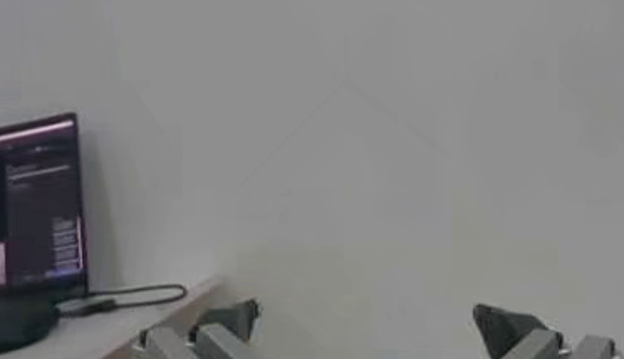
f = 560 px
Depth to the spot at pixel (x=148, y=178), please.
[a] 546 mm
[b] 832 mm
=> b
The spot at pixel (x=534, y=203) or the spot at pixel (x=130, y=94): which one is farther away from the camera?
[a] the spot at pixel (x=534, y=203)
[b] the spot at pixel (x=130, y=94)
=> b
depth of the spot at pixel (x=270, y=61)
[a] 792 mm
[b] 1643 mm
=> a
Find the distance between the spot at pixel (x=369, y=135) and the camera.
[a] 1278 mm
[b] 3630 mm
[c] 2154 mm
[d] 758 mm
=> d
